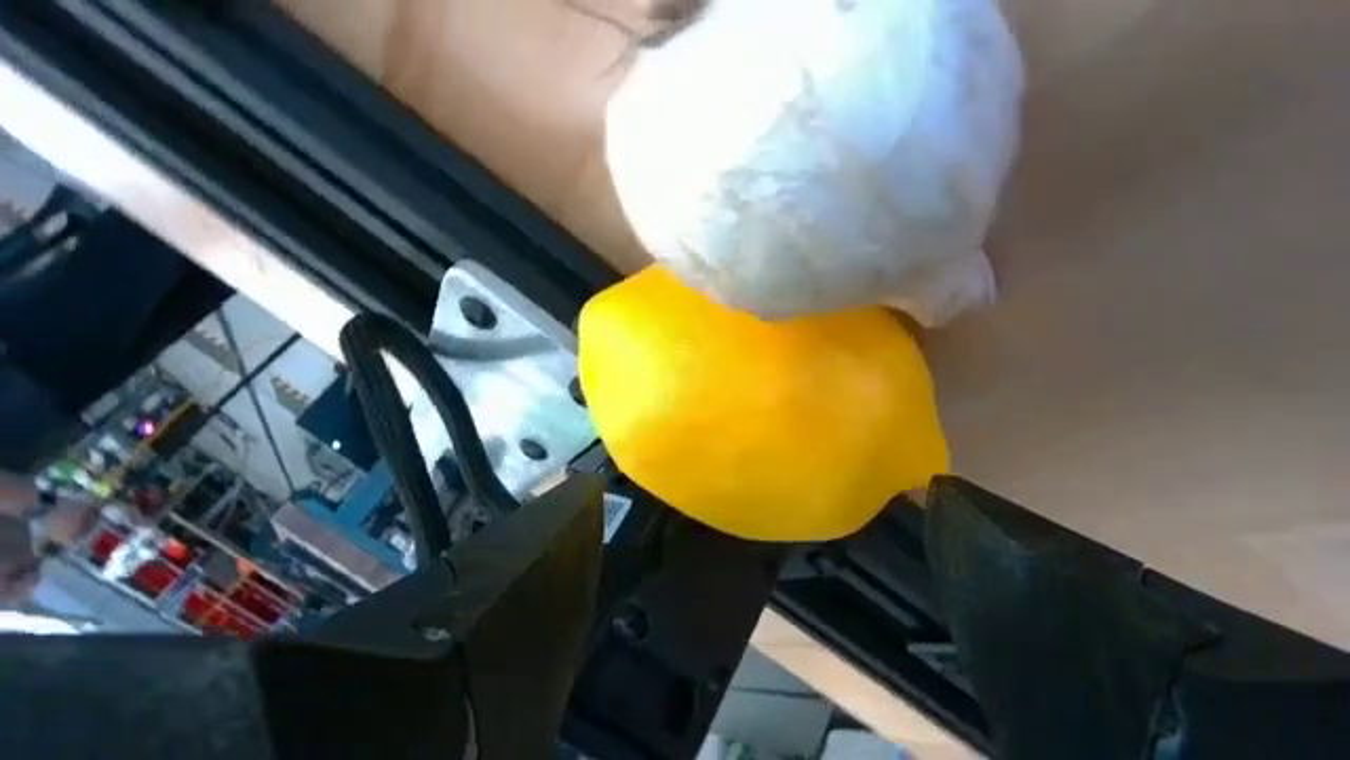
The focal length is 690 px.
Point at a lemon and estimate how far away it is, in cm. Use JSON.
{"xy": [762, 423], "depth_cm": 10.3}
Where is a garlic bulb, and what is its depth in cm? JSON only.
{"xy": [813, 146], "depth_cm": 6.4}
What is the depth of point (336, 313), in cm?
25.9
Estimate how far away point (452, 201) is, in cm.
14.9
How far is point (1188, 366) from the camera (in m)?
0.111
